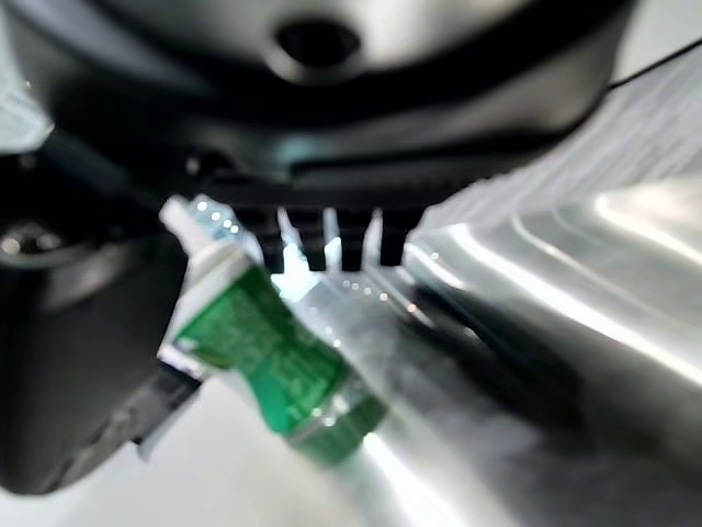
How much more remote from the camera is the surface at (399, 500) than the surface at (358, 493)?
The distance from the camera to the surface at (399, 500) exceeds that to the surface at (358, 493) by 26 mm.
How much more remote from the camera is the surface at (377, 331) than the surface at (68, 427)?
The distance from the camera to the surface at (377, 331) exceeds that to the surface at (68, 427) by 102 mm.
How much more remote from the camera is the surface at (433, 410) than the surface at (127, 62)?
The distance from the camera to the surface at (433, 410) exceeds that to the surface at (127, 62) by 86 mm.
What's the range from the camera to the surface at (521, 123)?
The distance from the camera to the surface at (521, 123) is 53 mm.
